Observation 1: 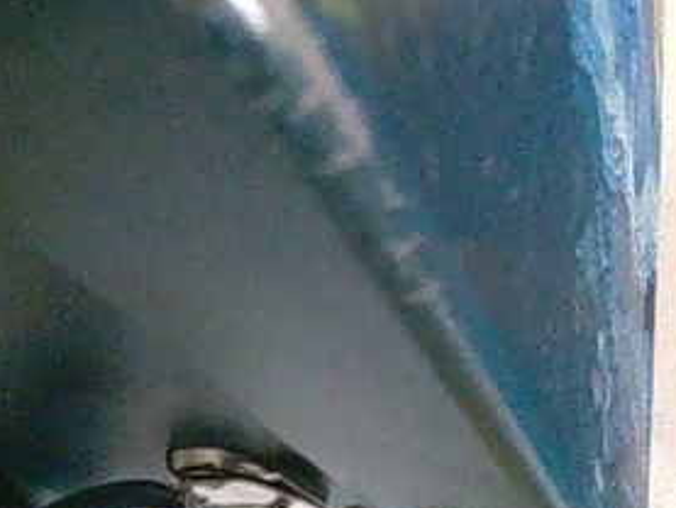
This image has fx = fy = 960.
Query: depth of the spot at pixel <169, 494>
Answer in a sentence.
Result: In camera coordinates, the spot at pixel <169, 494> has a depth of 3.4 inches.
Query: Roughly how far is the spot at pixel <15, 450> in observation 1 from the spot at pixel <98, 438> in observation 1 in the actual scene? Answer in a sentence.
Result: The estimated distance from the spot at pixel <98, 438> in observation 1 to the spot at pixel <15, 450> in observation 1 is 0.5 inches.
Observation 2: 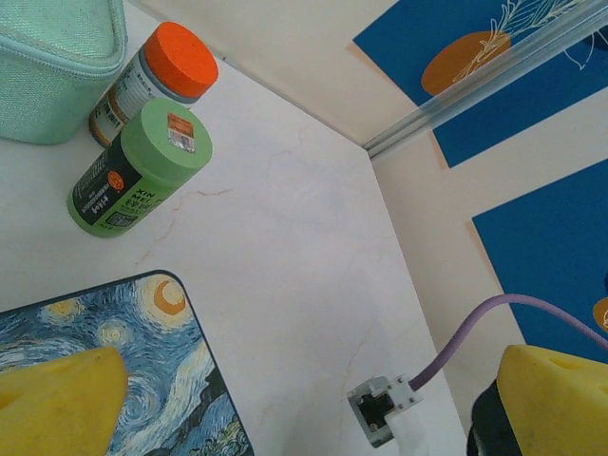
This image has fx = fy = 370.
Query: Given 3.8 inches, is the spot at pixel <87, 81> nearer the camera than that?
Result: no
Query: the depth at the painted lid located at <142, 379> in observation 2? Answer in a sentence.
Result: The distance between the lens and the painted lid located at <142, 379> in observation 2 is 7.1 inches.
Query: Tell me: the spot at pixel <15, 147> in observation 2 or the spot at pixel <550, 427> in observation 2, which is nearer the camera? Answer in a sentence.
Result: Between the spot at pixel <15, 147> in observation 2 and the spot at pixel <550, 427> in observation 2, the one that comes first in depth is the spot at pixel <550, 427> in observation 2.
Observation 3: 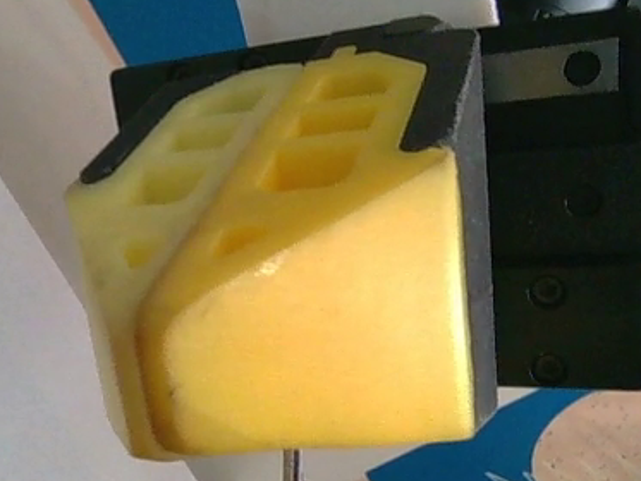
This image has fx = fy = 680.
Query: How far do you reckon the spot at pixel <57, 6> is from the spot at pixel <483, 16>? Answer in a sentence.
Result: The spot at pixel <57, 6> and the spot at pixel <483, 16> are 21.5 inches apart.
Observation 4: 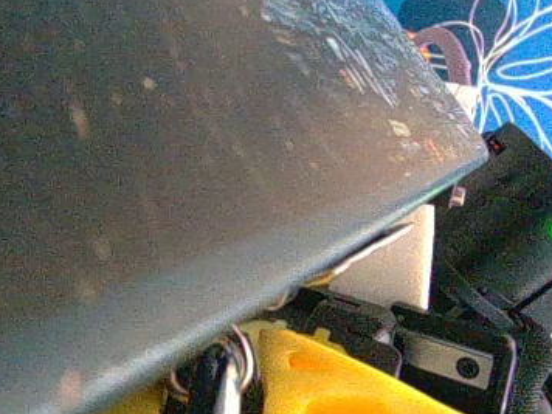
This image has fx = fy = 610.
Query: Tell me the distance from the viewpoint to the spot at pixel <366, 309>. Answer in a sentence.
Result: The spot at pixel <366, 309> has a depth from the camera of 7.0 inches.
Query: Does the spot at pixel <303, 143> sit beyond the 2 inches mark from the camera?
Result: yes
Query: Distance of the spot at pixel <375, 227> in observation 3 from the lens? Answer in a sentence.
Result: In camera coordinates, the spot at pixel <375, 227> in observation 3 has a depth of 2.6 inches.
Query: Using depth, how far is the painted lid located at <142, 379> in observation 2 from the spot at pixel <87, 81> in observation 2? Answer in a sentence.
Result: The actual distance between the painted lid located at <142, 379> in observation 2 and the spot at pixel <87, 81> in observation 2 is close to 7.1 inches.
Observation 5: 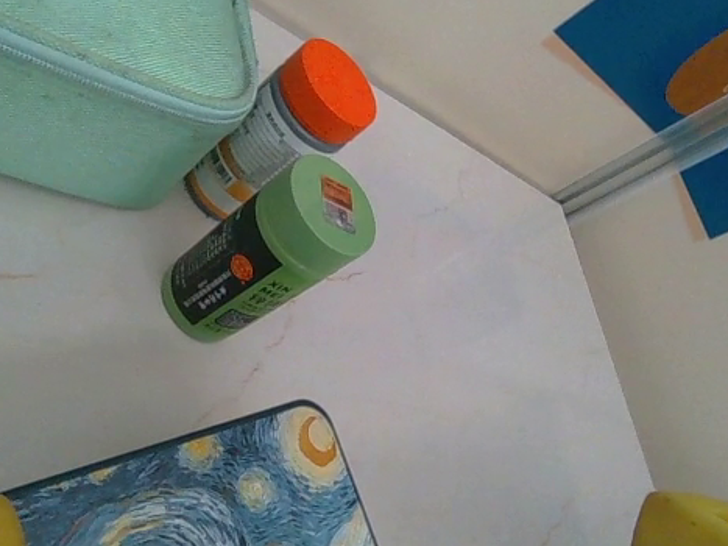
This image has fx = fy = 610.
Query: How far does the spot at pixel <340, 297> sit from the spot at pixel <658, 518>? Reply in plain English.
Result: Straight-line distance, the spot at pixel <658, 518> to the spot at pixel <340, 297>: 12.9 inches.
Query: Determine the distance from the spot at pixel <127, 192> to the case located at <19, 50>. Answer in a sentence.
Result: The actual distance between the spot at pixel <127, 192> and the case located at <19, 50> is close to 3.8 inches.
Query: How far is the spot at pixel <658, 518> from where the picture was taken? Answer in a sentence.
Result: Relative to the camera, the spot at pixel <658, 518> sits at a depth of 3.5 inches.
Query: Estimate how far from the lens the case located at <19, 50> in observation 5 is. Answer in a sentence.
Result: The distance between the lens and the case located at <19, 50> in observation 5 is 8.1 inches.
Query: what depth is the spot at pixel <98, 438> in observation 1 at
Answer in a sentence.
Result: The spot at pixel <98, 438> in observation 1 has a depth from the camera of 3.3 inches.
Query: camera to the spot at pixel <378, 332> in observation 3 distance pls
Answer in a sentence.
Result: The scene depth at the spot at pixel <378, 332> in observation 3 is 2.6 inches.
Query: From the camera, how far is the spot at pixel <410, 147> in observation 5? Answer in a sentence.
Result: The camera's distance to the spot at pixel <410, 147> in observation 5 comes out to 22.8 inches.
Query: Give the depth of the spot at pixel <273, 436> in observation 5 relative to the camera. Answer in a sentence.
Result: Looking through the camera, the spot at pixel <273, 436> in observation 5 is about 8.9 inches away.
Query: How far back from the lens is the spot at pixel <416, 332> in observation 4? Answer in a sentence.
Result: As far as I can tell, the spot at pixel <416, 332> in observation 4 is 7.2 inches from the camera.
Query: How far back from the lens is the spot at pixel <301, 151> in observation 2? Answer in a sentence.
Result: The scene depth at the spot at pixel <301, 151> in observation 2 is 22.5 inches.
